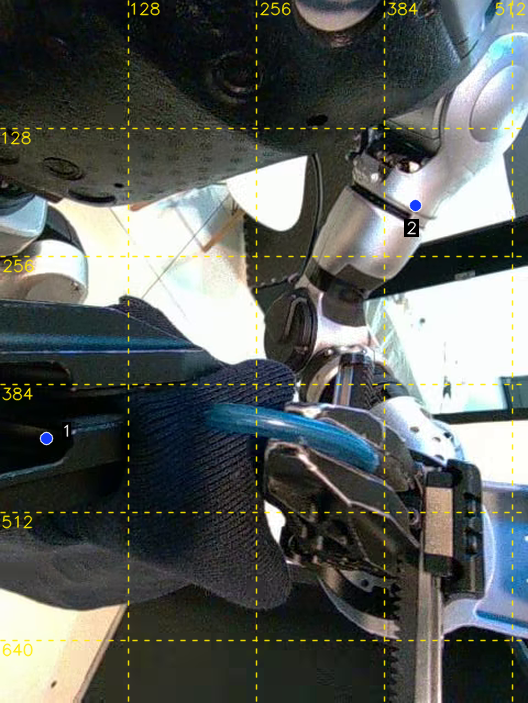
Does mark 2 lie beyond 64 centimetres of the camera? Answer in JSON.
{"estimate": false}
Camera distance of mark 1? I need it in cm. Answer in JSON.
{"estimate_cm": 6.5}
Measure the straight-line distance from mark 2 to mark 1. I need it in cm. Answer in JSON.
{"estimate_cm": 26.7}
